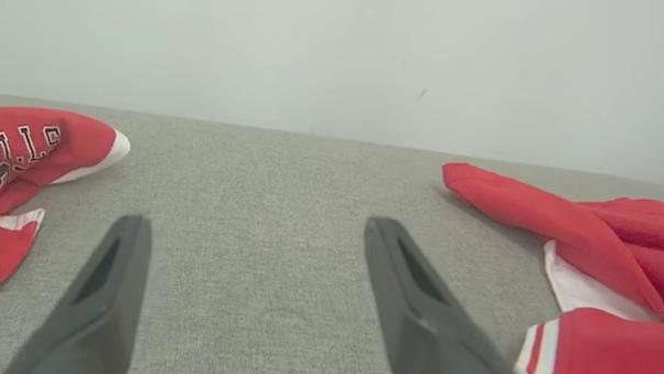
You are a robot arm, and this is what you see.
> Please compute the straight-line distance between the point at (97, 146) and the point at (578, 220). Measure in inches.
11.1 in
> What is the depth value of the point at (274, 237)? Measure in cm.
30.8 cm
